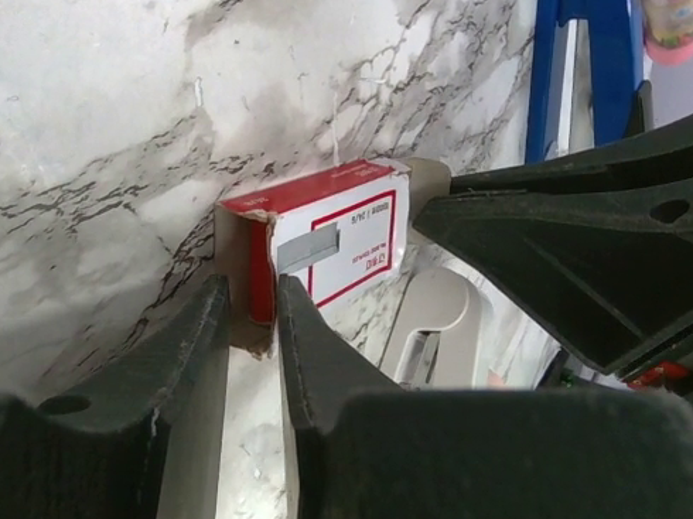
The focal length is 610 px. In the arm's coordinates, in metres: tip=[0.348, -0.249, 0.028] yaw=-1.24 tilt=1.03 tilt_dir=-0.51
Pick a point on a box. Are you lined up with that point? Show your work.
Box: pixel (316, 228)
Spot straight below the gripper: (212, 275)
Error right in the image: about 0.023 m
Error up in the image: about 0.010 m
Image right, in the arm's axes = (cos(yaw), sin(yaw)) = (cos(-1.24), sin(-1.24)) = (0.325, -0.946)
Image up, in the arm's axes = (-sin(yaw), cos(yaw)) = (0.946, 0.325)
Move = error right * image right + error up * image up = 0.023 * (0.325, -0.946) + 0.010 * (0.946, 0.325) = (0.017, -0.019) m
New position = tip + move = (0.348, -0.249) + (0.017, -0.019) = (0.365, -0.268) m
Distance to move = sqrt(0.017^2 + (-0.019)^2) = 0.025 m
Lined up (within 0.02 m)? 0.025 >= 0.02, so no
